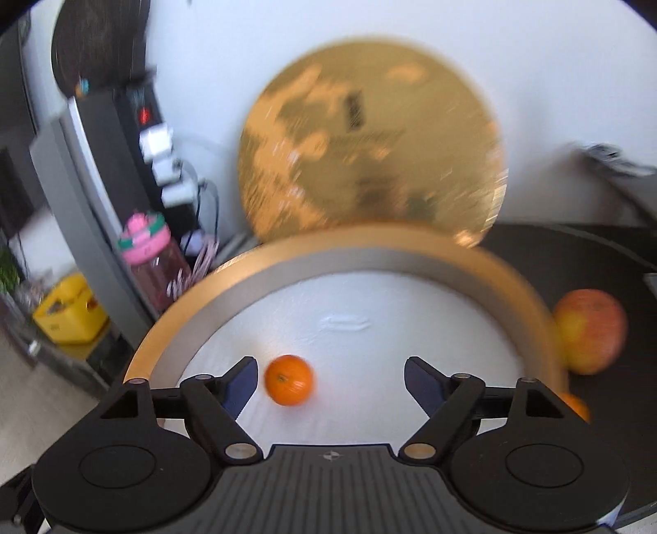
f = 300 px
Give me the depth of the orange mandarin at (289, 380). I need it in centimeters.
24.5 cm
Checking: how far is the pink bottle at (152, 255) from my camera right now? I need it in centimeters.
32.3 cm
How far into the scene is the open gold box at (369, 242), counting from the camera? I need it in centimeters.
36.0 cm
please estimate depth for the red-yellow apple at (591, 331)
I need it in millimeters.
187 mm
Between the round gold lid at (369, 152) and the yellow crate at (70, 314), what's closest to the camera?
the round gold lid
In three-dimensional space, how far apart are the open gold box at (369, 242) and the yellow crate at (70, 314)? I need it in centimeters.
72.2 cm
